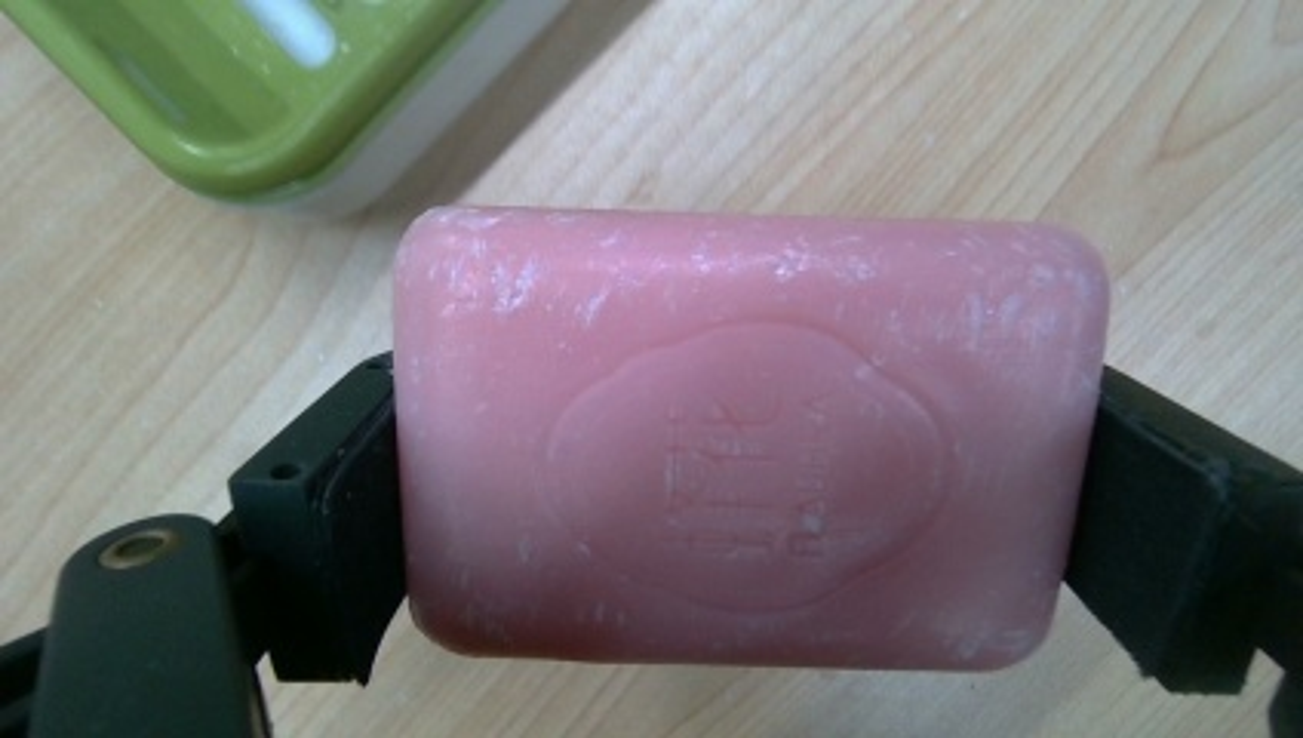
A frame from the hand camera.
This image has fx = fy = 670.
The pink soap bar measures 4.9 cm across.
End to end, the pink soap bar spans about 7.5 cm.
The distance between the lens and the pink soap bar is 6.8 cm.
